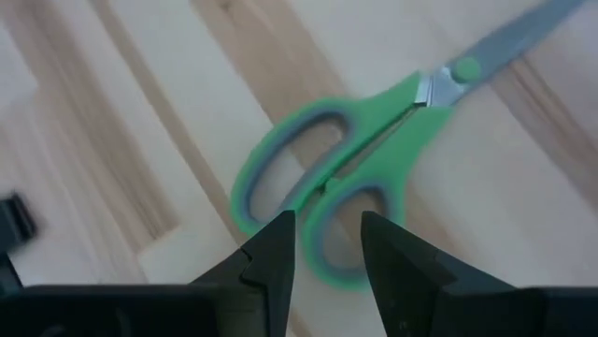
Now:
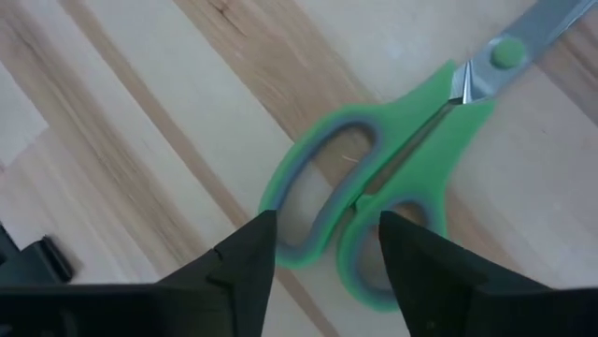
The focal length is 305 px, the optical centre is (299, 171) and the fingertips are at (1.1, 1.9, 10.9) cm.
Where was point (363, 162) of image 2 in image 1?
[335, 149]
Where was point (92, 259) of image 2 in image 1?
[59, 221]
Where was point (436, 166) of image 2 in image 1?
[399, 159]
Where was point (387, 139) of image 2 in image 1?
[358, 131]
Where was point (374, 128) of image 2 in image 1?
[348, 119]
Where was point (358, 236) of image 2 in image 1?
[323, 215]
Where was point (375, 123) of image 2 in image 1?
[349, 114]
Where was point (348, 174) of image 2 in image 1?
[320, 159]
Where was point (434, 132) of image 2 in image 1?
[400, 128]
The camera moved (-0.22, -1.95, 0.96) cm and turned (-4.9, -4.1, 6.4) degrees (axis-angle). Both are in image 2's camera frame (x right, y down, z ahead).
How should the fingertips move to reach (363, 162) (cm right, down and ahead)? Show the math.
In image 1: (335, 149)
Lens distortion: small
Without the rotation = (335, 149) rotated by (4.9, 4.1, -6.4) degrees = (354, 117)
Disparity in y = 117 - 162 = -45 px
Pixels from centre = 117 - 171 = -54 px
Depth = (focal length * move down - pixels from centre * move ahead) / disparity = (305 * (-1.95) - (-54) * 0.96) / (-45) = (-594.75 - (-51.84)) / (-45) = -542.91 / (-45) = 12.1 cm
Right of the camera = (x - centre x) * depth / focal length = (363 - 299) * 12.1 / 305 = 2.5 cm
Down from the camera = (y - centre y) * depth / focal length = (162 - 171) * 12.1 / 305 = -0.4 cm
From the fingertips = (right, down, depth) - fingertips = (2.5, -0.4, 12.1) - (1.1, 1.9, 10.9) = (1.4, -2.3, 1.2) cm
If I closed now, would that point be between the fingertips? no
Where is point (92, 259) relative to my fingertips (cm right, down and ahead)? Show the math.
In image 1: (59, 221)
Lens distortion: small
Without the rotation = (59, 221) rotated by (4.9, 4.1, -6.4) degrees = (100, 216)
Disparity in y = 216 - 259 = -43 px
Pixels from centre = 216 - 171 = 45 px
Depth = (focal length * move down - pixels from centre * move ahead) / disparity = (305 * (-1.95) - 45 * 0.96) / (-43) = (-594.75 - 43.2) / (-43) = -637.95 / (-43) = 14.8 cm
Right of the camera: about -10.2 cm
Down from the camera: about 4.3 cm
From the fingertips = (right, down, depth) - fingertips = (-10.2, 4.3, 14.8) - (1.1, 1.9, 10.9) = (-11.3, 2.4, 3.9) cm
If I closed now, would that point be between the fingertips? no
